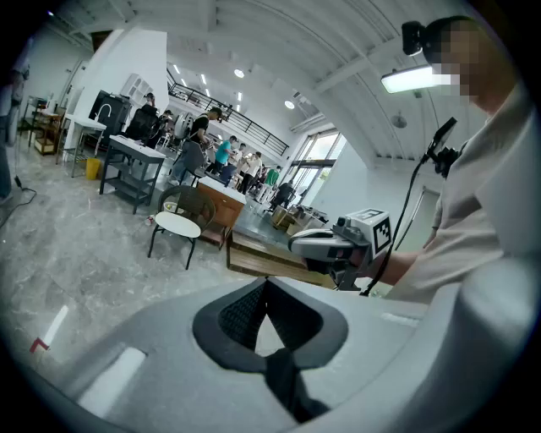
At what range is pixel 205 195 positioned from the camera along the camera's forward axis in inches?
51.60

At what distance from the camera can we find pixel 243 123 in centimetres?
598.1

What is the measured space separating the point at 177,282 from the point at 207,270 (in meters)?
0.374

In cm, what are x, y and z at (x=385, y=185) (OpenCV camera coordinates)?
(229.5, -59.1, 195.6)

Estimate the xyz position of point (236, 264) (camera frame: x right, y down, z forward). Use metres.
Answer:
(-0.399, 0.595, 1.476)

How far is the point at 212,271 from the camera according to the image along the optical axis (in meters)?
1.285

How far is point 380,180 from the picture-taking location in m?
2.071

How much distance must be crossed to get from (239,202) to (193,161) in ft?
3.132

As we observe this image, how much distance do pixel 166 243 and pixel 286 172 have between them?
5993mm

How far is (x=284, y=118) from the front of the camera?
5.955 meters

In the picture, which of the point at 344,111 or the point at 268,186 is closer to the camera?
the point at 344,111

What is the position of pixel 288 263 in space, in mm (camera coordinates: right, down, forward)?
(349, 850, 2169)

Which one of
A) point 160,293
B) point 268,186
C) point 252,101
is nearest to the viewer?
point 160,293

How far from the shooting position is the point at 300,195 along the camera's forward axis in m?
4.551

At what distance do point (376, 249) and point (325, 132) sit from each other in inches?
258.89

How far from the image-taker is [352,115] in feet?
5.446

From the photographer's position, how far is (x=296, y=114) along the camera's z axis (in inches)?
228.77

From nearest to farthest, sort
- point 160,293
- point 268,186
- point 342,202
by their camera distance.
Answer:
point 160,293 → point 342,202 → point 268,186

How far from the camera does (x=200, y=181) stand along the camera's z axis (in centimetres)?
132.4

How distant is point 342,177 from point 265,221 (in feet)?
7.844

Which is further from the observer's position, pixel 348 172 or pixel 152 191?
pixel 348 172

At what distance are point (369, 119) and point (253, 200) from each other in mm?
3801

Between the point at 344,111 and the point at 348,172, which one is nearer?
the point at 344,111
